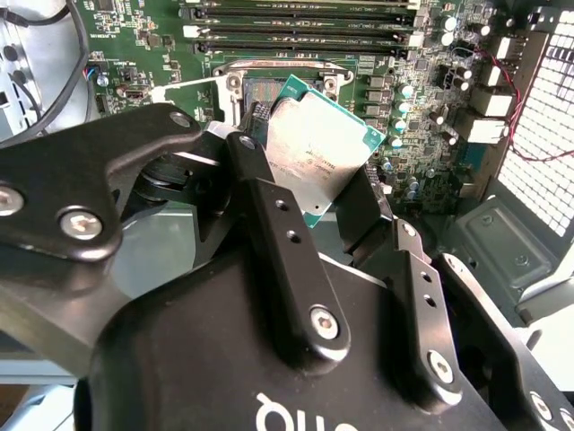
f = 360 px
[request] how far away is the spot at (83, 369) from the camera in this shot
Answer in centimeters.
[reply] about 6.1 centimeters
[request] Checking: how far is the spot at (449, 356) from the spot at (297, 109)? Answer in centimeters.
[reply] about 10.0 centimeters
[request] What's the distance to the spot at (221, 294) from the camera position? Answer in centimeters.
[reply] about 6.9 centimeters
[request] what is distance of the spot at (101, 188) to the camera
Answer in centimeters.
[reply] about 7.1 centimeters
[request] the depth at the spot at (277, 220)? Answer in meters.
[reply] about 0.085 meters
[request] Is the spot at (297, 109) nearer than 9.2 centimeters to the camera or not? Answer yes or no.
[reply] no
